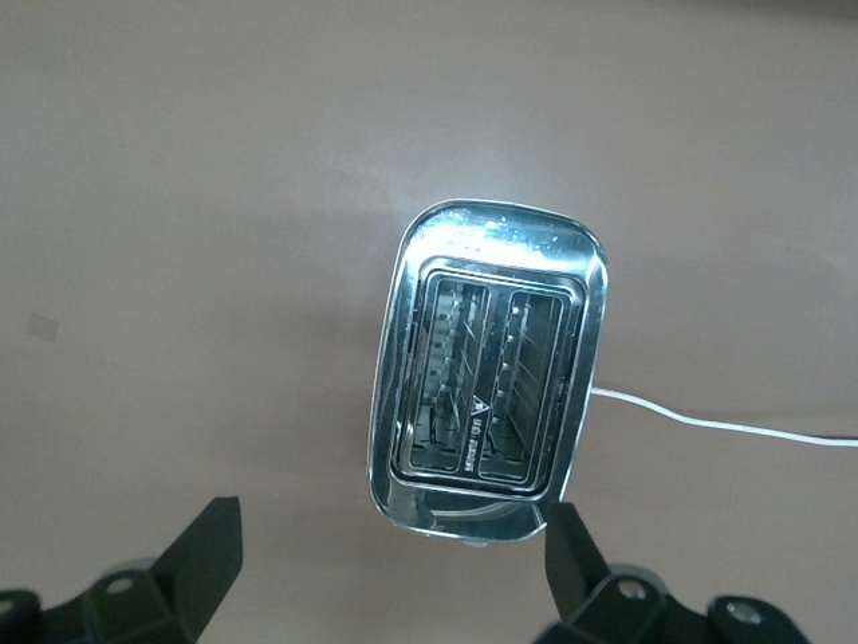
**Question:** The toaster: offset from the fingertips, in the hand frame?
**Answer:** 2.0 inches right / 0.1 inches up / 8.2 inches forward.

